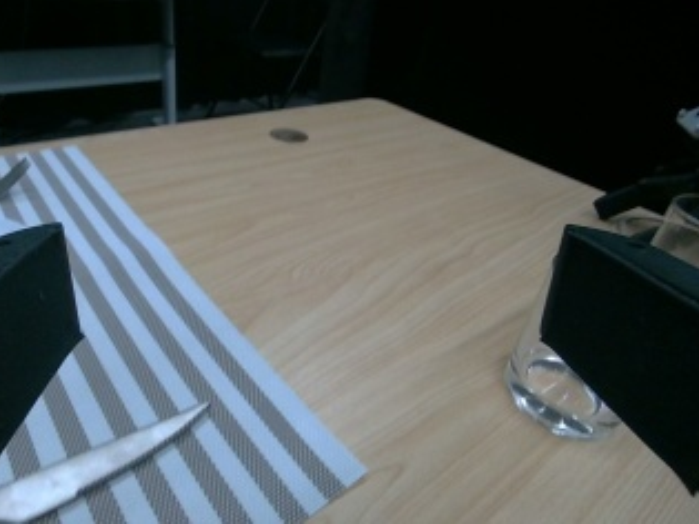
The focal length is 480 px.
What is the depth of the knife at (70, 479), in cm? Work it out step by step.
Physical span ≈ 1.7 cm
Opposite edges: (62, 460), (77, 495)
Apparent span = √((77 - 62)² + (495 - 460)²) = 38 px
Depth = focal length × physical span / apparent span = 480 × 1.7 / 38 = 21.5 cm
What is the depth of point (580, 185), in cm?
58.1
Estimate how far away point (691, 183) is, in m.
0.43
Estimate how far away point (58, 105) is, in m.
2.26
